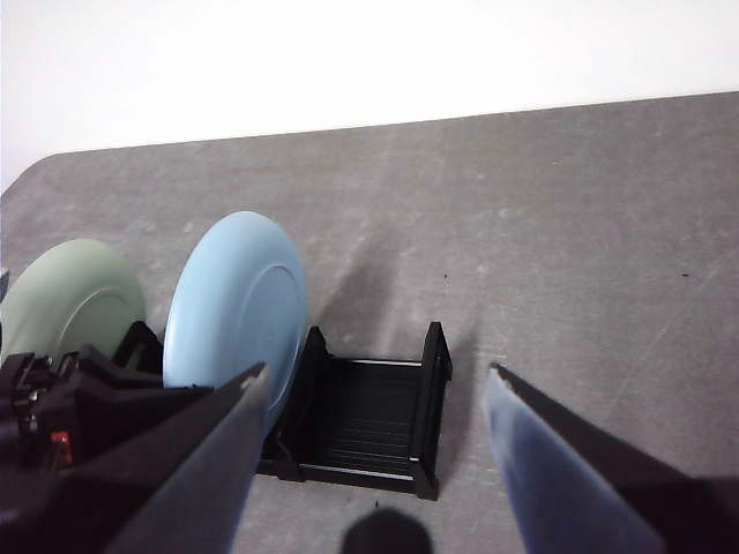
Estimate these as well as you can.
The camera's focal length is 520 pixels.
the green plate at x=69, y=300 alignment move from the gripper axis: Left by 24.3 cm, down by 9.5 cm.
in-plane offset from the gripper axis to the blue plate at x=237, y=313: Left by 8.7 cm, down by 6.6 cm.
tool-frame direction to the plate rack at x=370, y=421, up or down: Down.
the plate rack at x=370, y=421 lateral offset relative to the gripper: Left by 0.7 cm.
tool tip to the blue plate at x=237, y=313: 20.7 cm.
